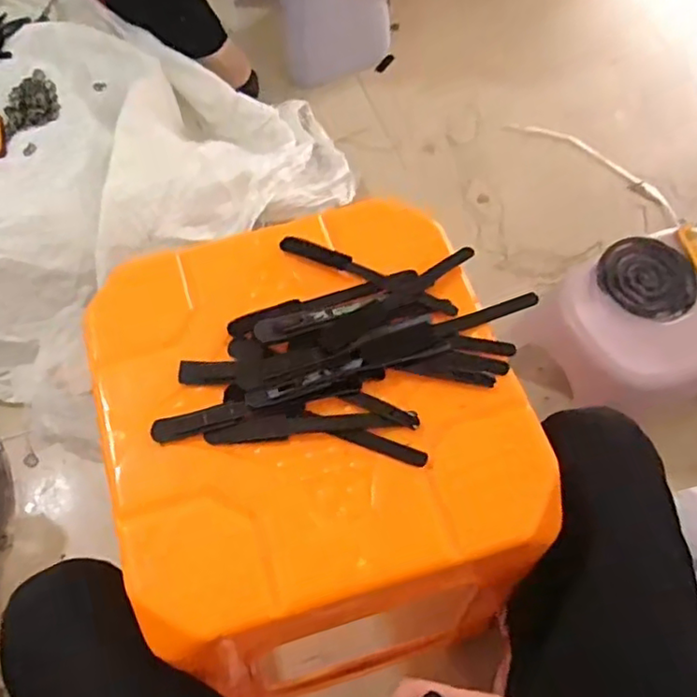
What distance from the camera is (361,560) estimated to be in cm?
36.6

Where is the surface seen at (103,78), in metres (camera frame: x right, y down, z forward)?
(-0.424, -0.459, 1.063)

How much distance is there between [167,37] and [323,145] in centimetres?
34.3

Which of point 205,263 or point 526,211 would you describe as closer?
point 205,263

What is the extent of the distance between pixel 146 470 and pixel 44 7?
3.706 ft

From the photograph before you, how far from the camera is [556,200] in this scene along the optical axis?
1157 mm

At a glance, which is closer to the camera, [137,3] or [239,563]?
[239,563]

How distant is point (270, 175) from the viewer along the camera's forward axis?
37.25 inches

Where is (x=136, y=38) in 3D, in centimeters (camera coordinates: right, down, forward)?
(-38.6, -55.1, 112.4)

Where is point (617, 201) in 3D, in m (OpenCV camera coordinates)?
(0.465, -0.251, 1.138)

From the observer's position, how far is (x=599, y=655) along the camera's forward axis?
458mm

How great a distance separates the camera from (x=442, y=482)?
0.387m

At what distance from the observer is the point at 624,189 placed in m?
1.142

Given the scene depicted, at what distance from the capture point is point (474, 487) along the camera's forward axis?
0.388 m

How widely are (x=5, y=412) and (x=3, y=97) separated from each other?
537mm

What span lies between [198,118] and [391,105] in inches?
17.92

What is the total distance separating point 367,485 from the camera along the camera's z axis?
38.6 cm

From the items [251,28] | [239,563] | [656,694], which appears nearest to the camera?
[239,563]

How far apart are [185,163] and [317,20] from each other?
0.458m

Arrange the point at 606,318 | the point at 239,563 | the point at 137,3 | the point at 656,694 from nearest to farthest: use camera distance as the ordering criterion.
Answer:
the point at 239,563, the point at 656,694, the point at 606,318, the point at 137,3

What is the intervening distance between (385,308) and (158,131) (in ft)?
2.170

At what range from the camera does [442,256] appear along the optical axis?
1.550 feet

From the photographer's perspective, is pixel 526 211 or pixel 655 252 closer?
pixel 655 252
